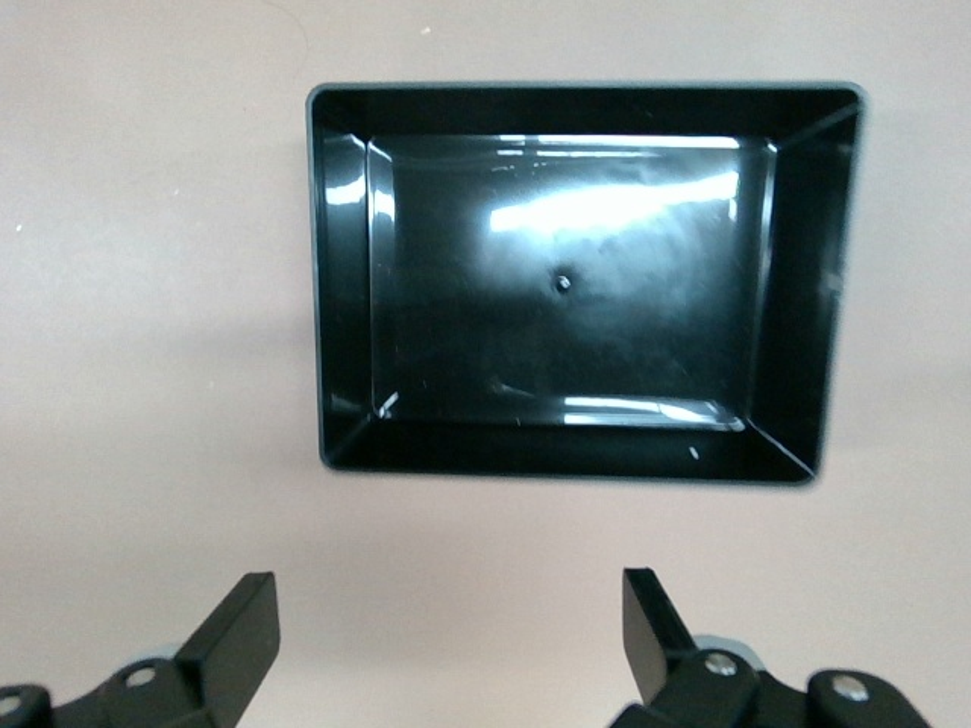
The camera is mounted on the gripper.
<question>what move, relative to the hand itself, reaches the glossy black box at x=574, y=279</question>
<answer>7.9 centimetres to the right, then 9.2 centimetres up, then 29.9 centimetres forward</answer>
